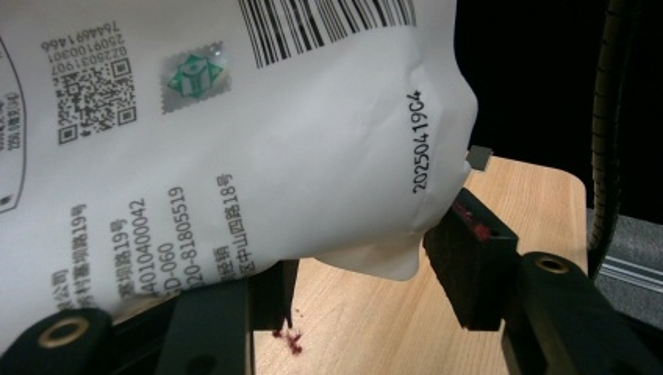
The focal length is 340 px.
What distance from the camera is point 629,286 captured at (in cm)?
95.1

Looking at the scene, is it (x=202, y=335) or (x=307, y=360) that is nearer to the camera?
(x=202, y=335)

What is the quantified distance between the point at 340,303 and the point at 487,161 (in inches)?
8.66

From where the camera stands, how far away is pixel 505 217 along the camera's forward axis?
27.4cm

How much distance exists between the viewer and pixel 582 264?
0.769 feet

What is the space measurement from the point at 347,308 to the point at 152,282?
169mm

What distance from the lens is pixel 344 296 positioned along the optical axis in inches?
8.69

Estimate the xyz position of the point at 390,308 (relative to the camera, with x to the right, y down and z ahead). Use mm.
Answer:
(36, 76, 212)

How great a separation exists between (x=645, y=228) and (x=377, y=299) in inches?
53.44

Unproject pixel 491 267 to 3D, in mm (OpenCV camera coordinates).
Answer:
(33, 17, 70)

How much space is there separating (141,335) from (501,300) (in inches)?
2.83

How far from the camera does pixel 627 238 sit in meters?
1.092

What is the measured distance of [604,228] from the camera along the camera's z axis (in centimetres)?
21.7

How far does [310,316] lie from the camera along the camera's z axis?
0.690 feet

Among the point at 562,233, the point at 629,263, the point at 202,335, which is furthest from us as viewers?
the point at 629,263

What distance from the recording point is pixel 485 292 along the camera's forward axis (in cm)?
7.2

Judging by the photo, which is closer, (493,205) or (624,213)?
(493,205)
